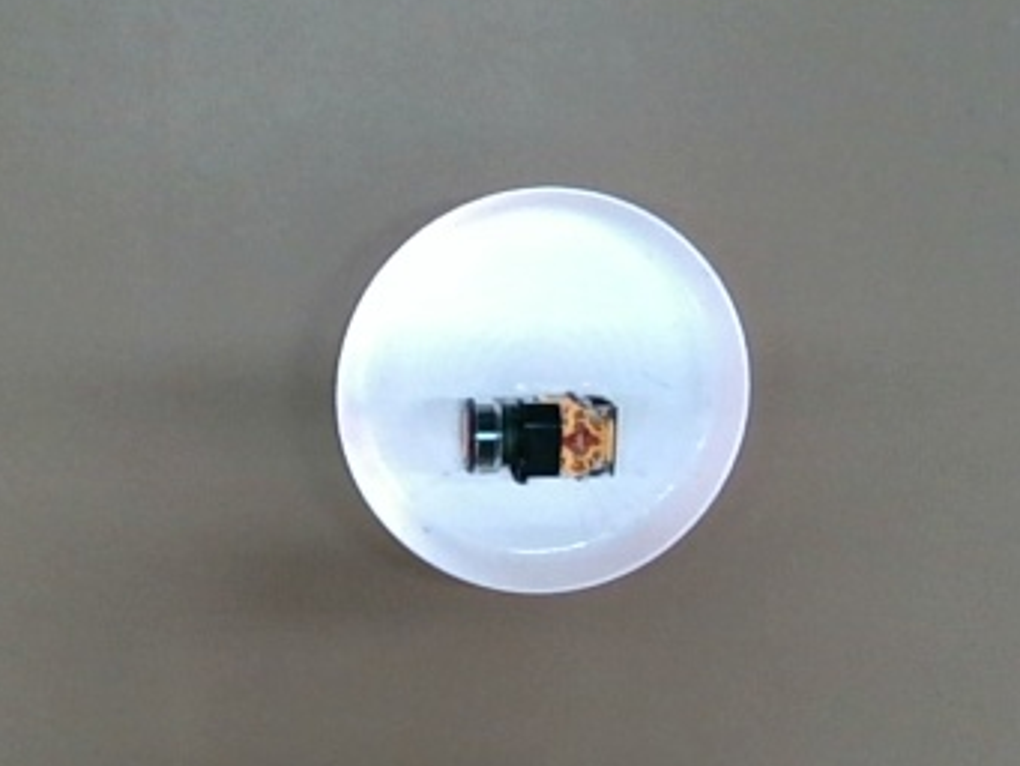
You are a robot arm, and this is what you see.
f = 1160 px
What distance is the plate seen at (536, 294) from the camera at? Answer in centimetres.
52.4 cm.
Measure the width of the plate seen at (536, 294) from the image. Answer in centimetres.
18.6 cm.
